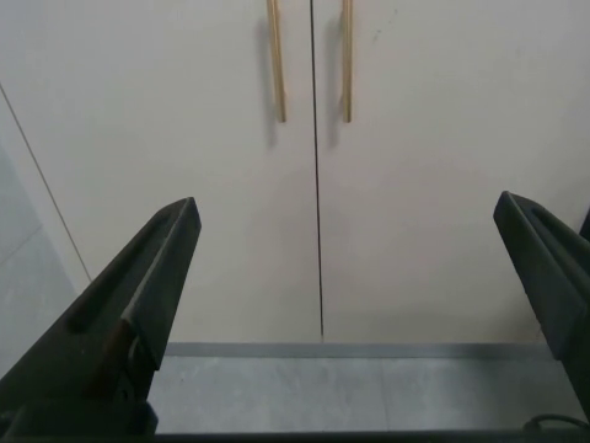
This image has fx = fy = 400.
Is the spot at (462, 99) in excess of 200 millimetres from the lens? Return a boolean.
true

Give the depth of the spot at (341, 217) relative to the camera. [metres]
0.592 metres or so.

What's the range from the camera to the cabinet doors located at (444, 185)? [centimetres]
Estimated at 54.9 centimetres.

